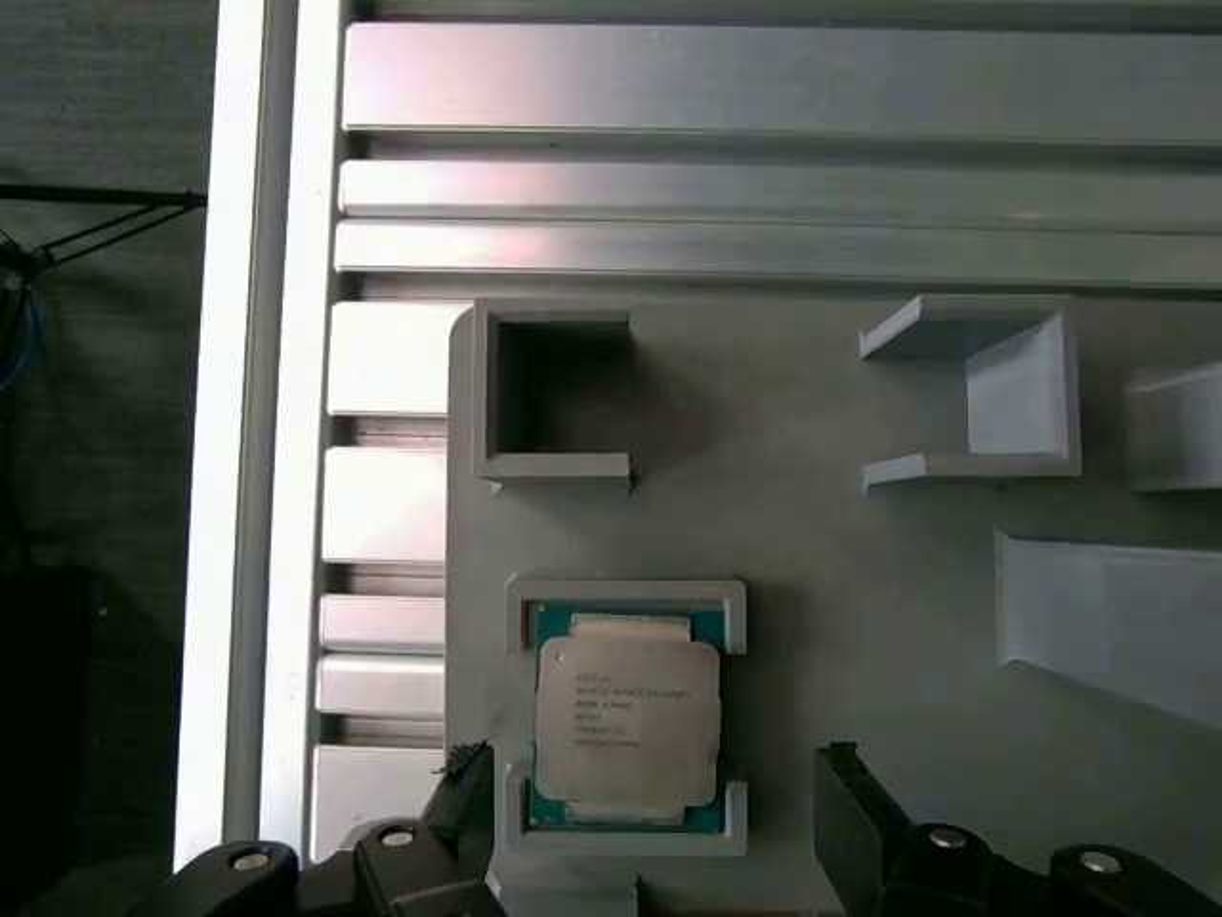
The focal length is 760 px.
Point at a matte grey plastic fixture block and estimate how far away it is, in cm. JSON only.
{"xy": [1016, 344], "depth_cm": 16.9}
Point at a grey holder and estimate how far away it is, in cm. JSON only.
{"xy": [527, 342], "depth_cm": 17.8}
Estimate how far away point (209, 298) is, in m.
0.206
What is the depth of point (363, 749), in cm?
19.9
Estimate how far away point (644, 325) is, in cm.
19.7
